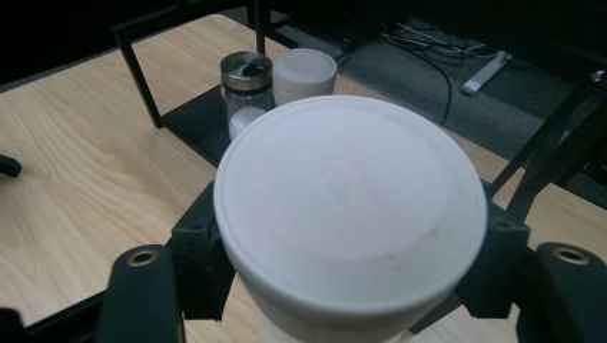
(1) Camera-wise, the spot at 424,30 or the spot at 368,93, which is closer?
Options: the spot at 368,93 | the spot at 424,30
Solution: the spot at 368,93
(2) What's the distance from my viewpoint to the spot at 401,55?
Options: 2097 millimeters | 3206 millimeters | 1372 millimeters
Solution: 2097 millimeters
(3) So is the spot at 586,52 further from the camera than 590 millimeters, would you say?
Options: Yes | No
Solution: No
(4) the depth at the spot at 486,215?
Options: 42 millimeters | 16 millimeters | 67 millimeters | 26 millimeters
Solution: 67 millimeters
(5) For this image, determine the depth of the spot at 368,192.
Options: 70 millimeters | 33 millimeters
Solution: 70 millimeters
